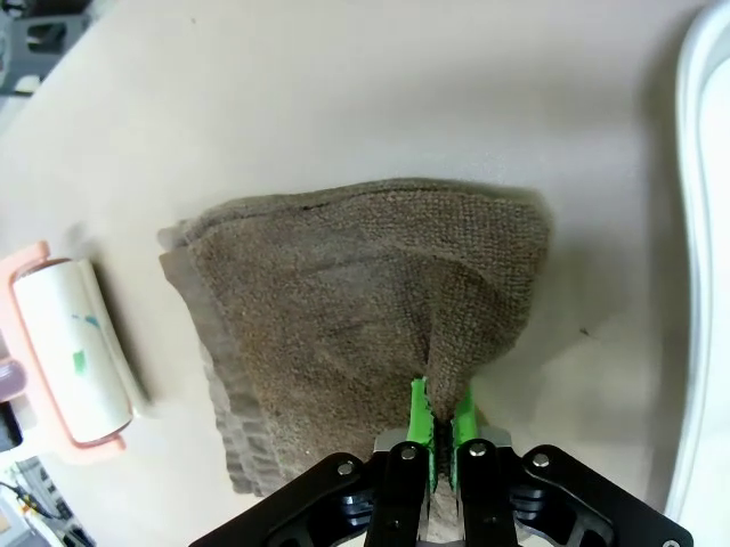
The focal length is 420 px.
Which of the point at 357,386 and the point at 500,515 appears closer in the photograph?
the point at 500,515

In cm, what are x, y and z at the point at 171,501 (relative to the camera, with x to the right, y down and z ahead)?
(-15.3, 17.7, 28.6)

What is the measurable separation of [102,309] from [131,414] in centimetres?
6.6

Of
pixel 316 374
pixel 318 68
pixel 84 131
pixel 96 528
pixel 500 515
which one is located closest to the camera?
pixel 500 515

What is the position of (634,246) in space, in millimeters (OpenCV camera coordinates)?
(88, -12, 112)

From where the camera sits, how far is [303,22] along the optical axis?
0.429 ft

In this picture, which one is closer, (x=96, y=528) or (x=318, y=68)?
(x=318, y=68)

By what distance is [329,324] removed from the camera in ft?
0.49

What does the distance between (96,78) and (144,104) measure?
52 mm

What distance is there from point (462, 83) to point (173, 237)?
0.442ft

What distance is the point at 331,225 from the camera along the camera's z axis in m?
0.14

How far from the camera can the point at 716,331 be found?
8.9cm

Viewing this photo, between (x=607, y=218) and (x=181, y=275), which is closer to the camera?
(x=607, y=218)

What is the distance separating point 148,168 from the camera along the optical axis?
0.18m

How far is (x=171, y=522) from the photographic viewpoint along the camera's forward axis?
304mm

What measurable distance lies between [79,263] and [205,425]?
123 mm

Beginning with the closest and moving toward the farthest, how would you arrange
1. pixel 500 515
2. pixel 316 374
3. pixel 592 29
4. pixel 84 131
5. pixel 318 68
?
pixel 500 515
pixel 592 29
pixel 318 68
pixel 316 374
pixel 84 131

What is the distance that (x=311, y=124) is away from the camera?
0.14 m

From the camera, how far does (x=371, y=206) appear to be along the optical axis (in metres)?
0.13

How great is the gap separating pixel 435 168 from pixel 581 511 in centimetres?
10.8

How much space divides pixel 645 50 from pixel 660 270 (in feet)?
0.23

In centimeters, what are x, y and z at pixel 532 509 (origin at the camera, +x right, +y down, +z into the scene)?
(4.3, 5.5, 8.6)

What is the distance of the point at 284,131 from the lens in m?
0.15
